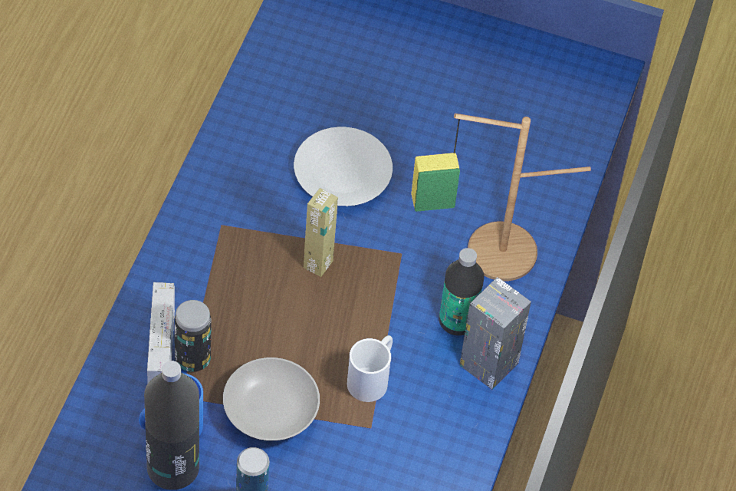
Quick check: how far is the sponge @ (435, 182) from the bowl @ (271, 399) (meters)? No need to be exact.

0.5 m

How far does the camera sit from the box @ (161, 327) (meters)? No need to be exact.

4.0 m

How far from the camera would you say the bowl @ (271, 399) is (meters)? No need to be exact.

4.1 m

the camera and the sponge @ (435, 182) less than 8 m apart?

Yes

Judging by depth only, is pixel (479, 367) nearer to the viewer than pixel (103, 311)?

Yes

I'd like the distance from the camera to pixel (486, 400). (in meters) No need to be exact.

4.1 m

